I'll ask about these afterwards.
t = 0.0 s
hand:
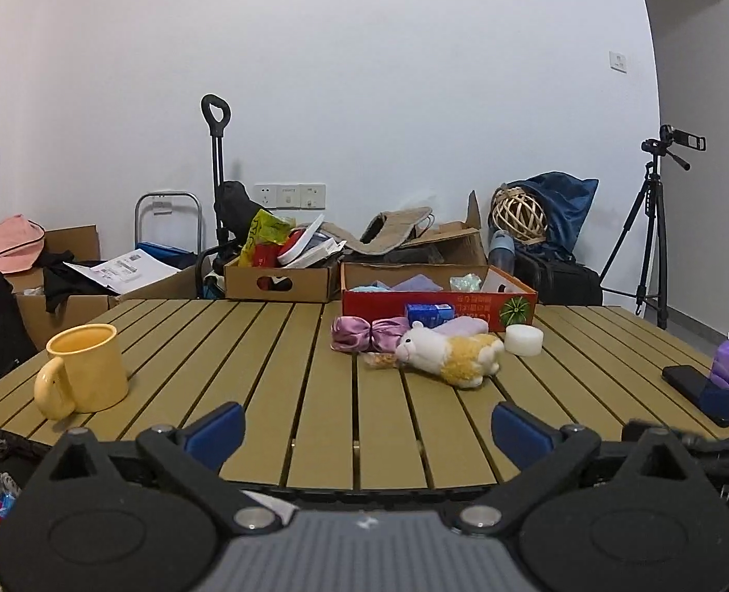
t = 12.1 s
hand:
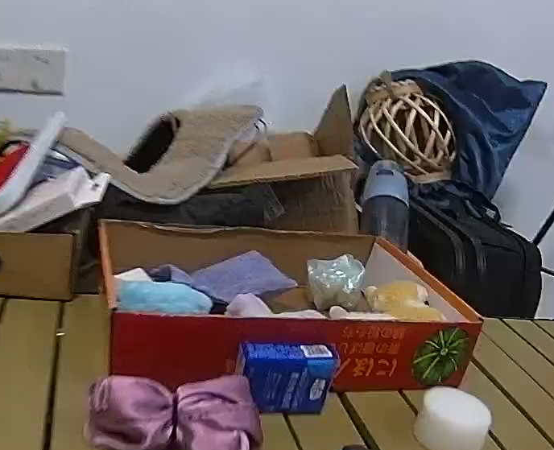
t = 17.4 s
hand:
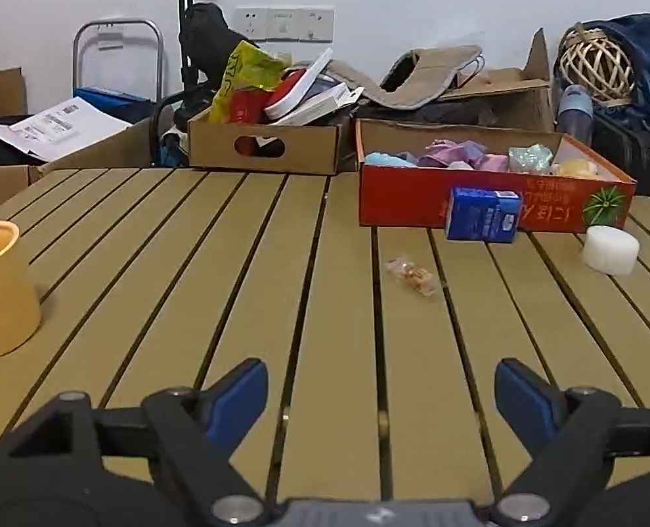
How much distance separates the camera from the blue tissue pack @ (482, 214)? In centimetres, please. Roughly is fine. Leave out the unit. 47
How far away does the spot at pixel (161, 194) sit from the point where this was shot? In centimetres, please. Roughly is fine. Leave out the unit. 61
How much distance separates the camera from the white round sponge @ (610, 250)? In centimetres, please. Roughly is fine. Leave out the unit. 42
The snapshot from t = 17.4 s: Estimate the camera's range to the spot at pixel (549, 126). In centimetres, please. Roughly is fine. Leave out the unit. 79
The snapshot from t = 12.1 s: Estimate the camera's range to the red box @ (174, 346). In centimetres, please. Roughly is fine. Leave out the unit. 42
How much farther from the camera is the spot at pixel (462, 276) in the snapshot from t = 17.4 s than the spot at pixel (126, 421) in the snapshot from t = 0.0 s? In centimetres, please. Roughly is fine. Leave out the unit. 9
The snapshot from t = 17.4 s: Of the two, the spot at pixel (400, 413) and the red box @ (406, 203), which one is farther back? red box @ (406, 203)
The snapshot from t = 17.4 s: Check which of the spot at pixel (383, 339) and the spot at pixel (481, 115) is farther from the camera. spot at pixel (481, 115)
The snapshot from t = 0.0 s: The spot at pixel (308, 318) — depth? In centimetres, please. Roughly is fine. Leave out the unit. 67
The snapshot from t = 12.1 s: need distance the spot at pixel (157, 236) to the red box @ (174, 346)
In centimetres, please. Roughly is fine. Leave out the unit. 22
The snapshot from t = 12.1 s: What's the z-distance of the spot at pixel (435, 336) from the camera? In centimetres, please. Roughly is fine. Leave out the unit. 49
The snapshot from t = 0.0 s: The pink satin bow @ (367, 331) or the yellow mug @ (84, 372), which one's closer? yellow mug
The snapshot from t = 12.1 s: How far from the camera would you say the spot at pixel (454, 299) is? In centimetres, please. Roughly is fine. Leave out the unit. 55
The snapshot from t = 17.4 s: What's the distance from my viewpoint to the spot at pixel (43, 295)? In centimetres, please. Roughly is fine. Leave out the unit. 39
